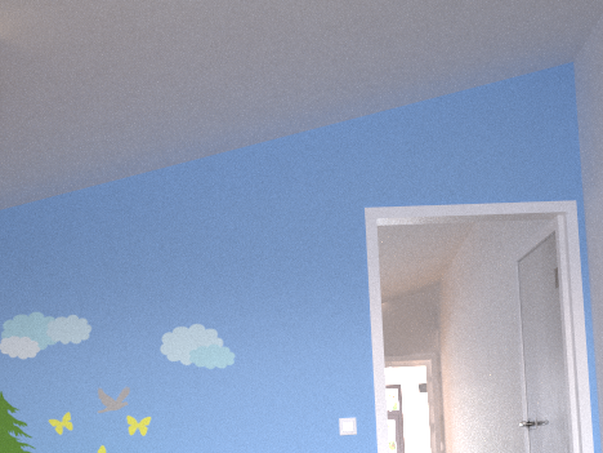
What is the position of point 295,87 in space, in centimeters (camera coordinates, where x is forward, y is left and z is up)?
(500, 2, 58)

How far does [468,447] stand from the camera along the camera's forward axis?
987 cm

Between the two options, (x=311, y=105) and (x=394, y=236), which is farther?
(x=394, y=236)

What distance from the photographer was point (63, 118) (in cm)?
465

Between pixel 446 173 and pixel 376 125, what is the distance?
1.34ft

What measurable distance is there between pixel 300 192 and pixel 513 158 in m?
1.05

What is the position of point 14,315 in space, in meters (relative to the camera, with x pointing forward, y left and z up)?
(5.43, 1.32, -0.42)

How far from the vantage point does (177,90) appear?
4.69 meters

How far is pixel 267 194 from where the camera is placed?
5551 mm

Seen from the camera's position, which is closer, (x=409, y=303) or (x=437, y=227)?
(x=437, y=227)

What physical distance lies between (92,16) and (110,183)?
5.82 ft

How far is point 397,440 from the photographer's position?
11.7m

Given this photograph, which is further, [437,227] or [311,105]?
[437,227]

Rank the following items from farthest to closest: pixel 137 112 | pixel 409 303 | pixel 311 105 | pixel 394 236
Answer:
pixel 409 303, pixel 394 236, pixel 311 105, pixel 137 112

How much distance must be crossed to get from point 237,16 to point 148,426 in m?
2.07

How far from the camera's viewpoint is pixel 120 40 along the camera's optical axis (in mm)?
4103

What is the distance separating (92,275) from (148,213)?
15.5 inches

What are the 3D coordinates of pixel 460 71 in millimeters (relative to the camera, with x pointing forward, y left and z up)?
(5376, -740, 712)

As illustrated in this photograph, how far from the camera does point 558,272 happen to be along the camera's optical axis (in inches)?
219

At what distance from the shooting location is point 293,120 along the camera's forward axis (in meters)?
5.42

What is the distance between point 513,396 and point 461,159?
2555mm

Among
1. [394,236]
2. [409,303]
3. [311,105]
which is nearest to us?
[311,105]

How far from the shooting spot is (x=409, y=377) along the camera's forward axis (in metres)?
11.9
